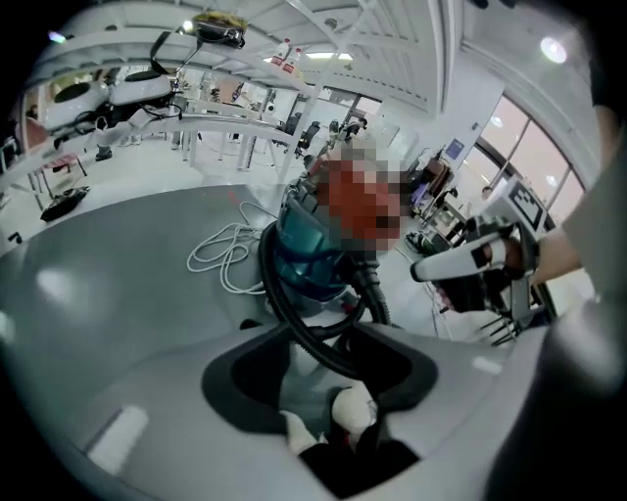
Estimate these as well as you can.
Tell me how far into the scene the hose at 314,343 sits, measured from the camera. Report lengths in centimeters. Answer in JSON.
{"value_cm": 25.7}
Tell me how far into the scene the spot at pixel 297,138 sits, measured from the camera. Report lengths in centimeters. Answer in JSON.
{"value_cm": 94.6}
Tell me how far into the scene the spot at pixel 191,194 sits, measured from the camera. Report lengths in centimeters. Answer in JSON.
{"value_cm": 61.1}
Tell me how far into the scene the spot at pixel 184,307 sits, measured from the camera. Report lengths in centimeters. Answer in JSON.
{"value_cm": 31.3}
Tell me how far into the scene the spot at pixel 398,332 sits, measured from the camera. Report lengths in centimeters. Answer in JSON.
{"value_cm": 8.0}
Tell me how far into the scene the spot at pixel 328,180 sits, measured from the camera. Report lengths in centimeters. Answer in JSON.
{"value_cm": 28.2}
